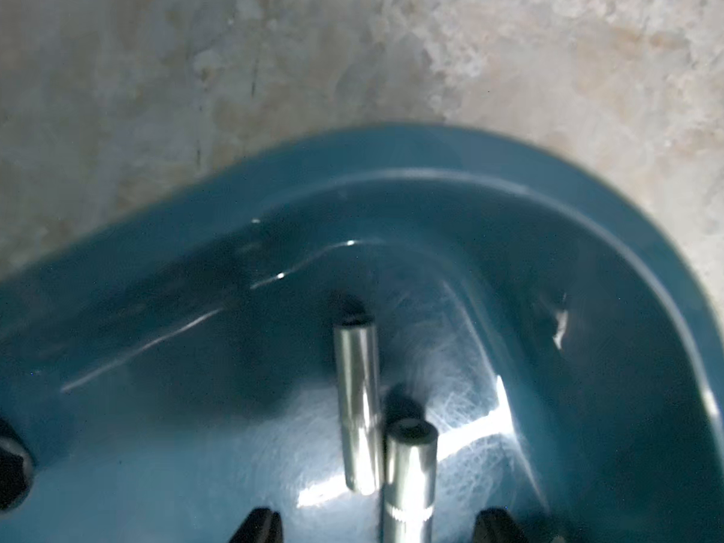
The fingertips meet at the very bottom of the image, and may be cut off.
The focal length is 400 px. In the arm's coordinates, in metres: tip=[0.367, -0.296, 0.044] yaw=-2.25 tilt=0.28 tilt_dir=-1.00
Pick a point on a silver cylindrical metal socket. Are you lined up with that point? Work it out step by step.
Silver cylindrical metal socket: at (411, 435)
Spot straight below the gripper: (371, 462)
Gap right in the image ≈ 0.012 m
Gap up in the image ≈ 0.008 m
Image right, in the arm's axes = (cos(yaw), sin(yaw)) = (cos(-2.25), sin(-2.25)) = (-0.628, -0.778)
Image up, in the arm's axes = (-sin(yaw), cos(yaw)) = (0.778, -0.628)
Move = gap right * image right + gap up * image up = 0.012 * (-0.628, -0.778) + 0.008 * (0.778, -0.628) = (-0.001, -0.014) m
Target = tip + move = (0.367, -0.296) + (-0.001, -0.014) = (0.366, -0.310) m
Length of the move = sqrt((-0.001)^2 + (-0.014)^2) = 0.014 m
Lined up (within 0.02 m)? 0.014 < 0.02, so yes
